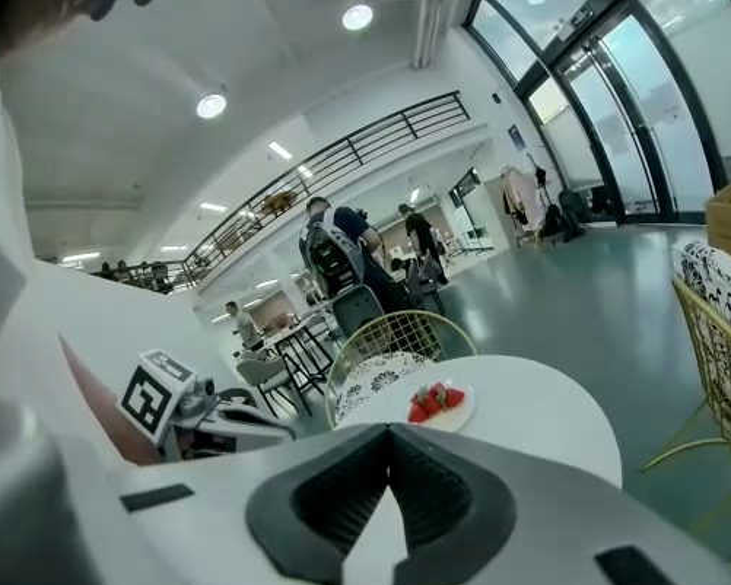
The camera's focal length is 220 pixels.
What is the depth value of pixel x=517, y=149?
3.12 m
Of pixel x=543, y=237 and pixel x=594, y=324, which is a longer way from the camera?
Pixel x=543, y=237
Pixel x=463, y=336 vs pixel x=244, y=263: is the first one farther from the camera?
No
What is the distance between the camera and pixel x=588, y=298?
1.30 m
How much distance separates the camera from pixel x=527, y=221?
3.36 m
